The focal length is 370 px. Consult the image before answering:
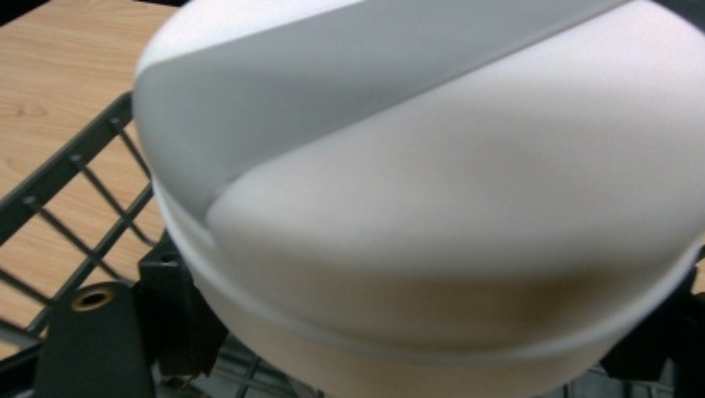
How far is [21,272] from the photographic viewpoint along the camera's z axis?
212 mm

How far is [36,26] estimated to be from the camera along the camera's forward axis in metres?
0.401

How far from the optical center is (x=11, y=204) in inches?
4.33

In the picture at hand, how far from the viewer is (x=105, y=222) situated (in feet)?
0.770

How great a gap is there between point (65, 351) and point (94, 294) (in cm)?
1.2

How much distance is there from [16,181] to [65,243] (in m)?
0.075

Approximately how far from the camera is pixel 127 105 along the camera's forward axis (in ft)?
0.465

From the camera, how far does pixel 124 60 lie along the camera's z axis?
0.355 metres

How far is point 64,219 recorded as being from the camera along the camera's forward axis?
23.6cm

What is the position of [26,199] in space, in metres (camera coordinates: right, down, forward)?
(-0.099, 0.000, 0.113)

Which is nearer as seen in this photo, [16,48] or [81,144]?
[81,144]

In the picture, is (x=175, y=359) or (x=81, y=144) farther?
(x=81, y=144)

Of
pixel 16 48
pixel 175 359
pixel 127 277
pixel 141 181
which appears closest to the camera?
pixel 175 359

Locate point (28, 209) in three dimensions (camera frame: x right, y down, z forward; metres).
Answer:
(-0.100, 0.003, 0.114)

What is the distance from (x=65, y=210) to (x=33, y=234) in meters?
0.022

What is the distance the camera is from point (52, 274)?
0.214 m

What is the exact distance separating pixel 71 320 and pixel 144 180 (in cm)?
22.5
